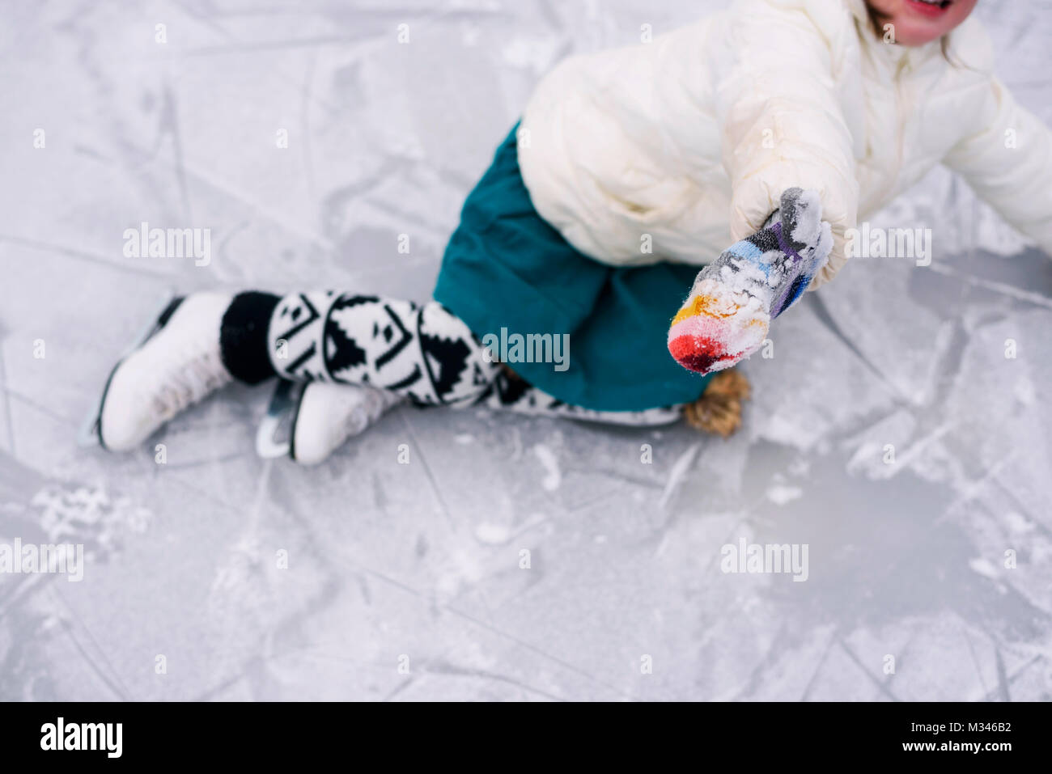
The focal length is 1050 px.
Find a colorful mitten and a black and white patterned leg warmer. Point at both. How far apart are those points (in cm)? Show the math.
Colorful mitten: pixel (750, 285), depth ≈ 72.7 cm
Black and white patterned leg warmer: pixel (379, 347), depth ≈ 106.0 cm
Gap in the image plane ≈ 30.6 cm
Depth gap = 106.0 - 72.7 = 33.3 cm
Distance = √(gap in the image plane² + depth gap²) = √(30.6² + 33.3²) = 45.2 cm
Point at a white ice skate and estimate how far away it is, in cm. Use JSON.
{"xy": [163, 372], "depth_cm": 110.6}
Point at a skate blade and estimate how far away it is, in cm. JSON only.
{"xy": [142, 338], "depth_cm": 117.1}
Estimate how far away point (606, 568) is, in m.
1.116
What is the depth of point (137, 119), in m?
1.299
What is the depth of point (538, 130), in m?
1.008
